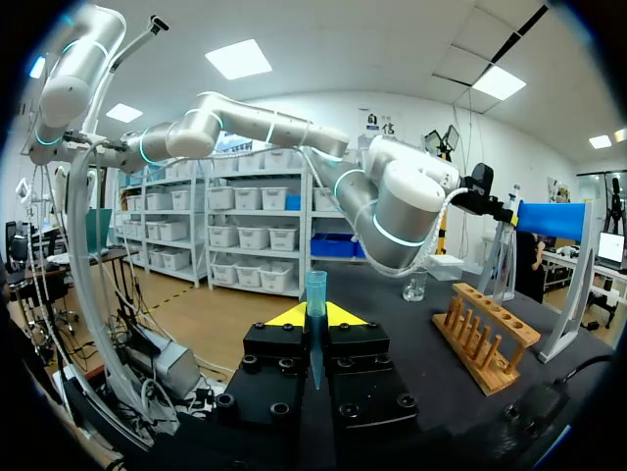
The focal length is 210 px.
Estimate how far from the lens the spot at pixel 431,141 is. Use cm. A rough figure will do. Roughly 184 cm.
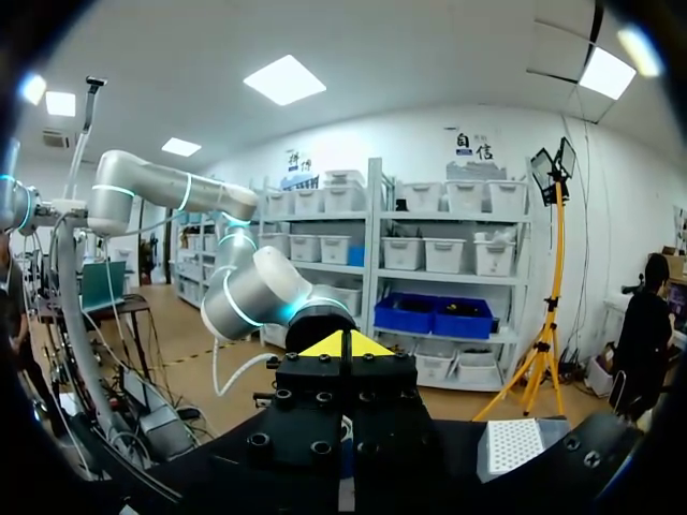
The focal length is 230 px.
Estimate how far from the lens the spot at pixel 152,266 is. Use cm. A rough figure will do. Roughly 414 cm.
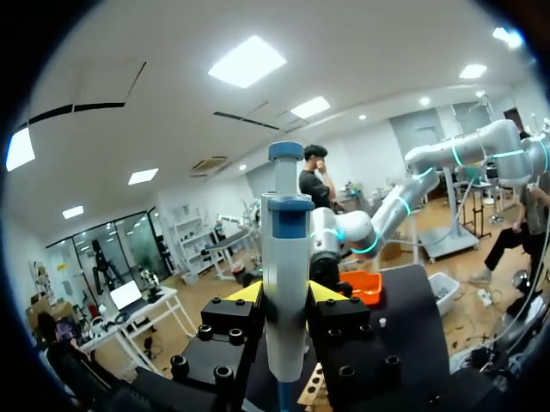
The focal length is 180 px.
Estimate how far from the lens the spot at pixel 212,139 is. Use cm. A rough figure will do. Roughly 286 cm.
